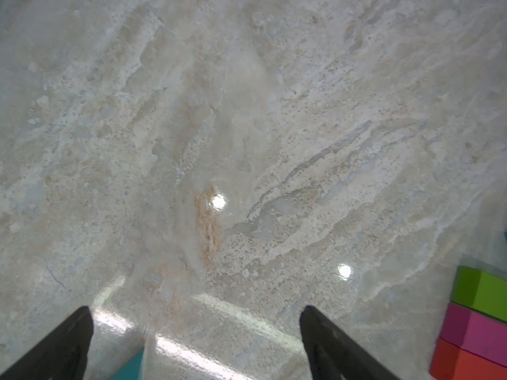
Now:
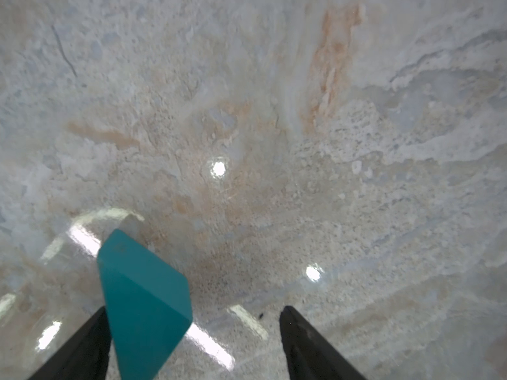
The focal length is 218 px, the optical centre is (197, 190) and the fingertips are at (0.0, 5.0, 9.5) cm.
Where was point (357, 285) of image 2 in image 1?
[276, 347]
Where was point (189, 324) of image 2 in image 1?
out of view
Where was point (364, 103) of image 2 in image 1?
[236, 235]
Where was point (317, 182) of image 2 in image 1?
[224, 291]
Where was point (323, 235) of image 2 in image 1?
[240, 323]
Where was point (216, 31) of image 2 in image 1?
[135, 233]
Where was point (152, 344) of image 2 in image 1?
out of view
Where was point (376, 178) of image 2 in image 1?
[261, 274]
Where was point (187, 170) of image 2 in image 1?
[140, 315]
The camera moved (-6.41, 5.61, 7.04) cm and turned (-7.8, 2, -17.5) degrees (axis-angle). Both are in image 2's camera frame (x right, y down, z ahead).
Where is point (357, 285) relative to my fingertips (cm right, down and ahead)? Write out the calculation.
Same point in image 1: (276, 347)
Lens distortion: small
Without the rotation = (276, 347) rotated by (7.8, -2, 17.5) degrees = (220, 318)
Disparity in x = 220 - 357 = -137 px
Pixels from centre = 220 - 197 = 23 px
Depth = (focal length * move right - pixels from centre * move ahead) / disparity = (218 * (-6.41) - 23 * 7.04) / (-137) = (-1397.38 - 161.92) / (-137) = -1559.3 / (-137) = 11.4 cm
Right of the camera: about 8.4 cm
Down from the camera: about 4.6 cm
Offset = (right, down, depth) - fingertips = (8.4, 4.6, 11.4) - (0.0, 5.0, 9.5) = (8.4, -0.4, 1.9) cm
Between the fingers? no
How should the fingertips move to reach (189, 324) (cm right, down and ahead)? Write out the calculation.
Same point in image 1: out of view, so can't triangulate
Estimated depth: about 7.6 cm
Right of the camera: about -0.3 cm
Down from the camera: about 4.4 cm
Offset = (right, down, depth) - fingertips = (-0.3, 4.4, 7.6) - (0.0, 5.0, 9.5) = (-0.3, -0.6, -1.9) cm
Between the fingers? maybe
